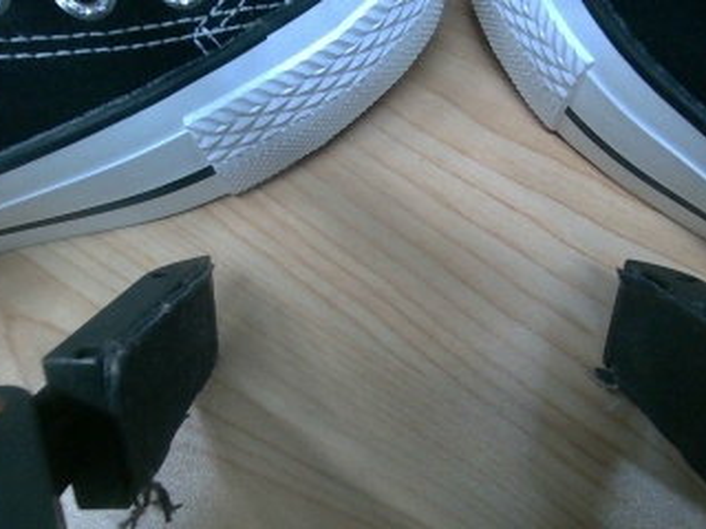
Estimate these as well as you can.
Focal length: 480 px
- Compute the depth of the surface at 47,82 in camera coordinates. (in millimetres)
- Close to 85 mm.
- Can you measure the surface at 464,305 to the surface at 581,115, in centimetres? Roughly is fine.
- 5 cm
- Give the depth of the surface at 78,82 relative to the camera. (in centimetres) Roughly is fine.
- 9 cm.
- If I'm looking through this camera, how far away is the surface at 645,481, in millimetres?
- 90 mm from the camera.
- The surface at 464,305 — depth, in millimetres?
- The depth is 107 mm.
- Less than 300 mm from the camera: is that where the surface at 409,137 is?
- Yes.
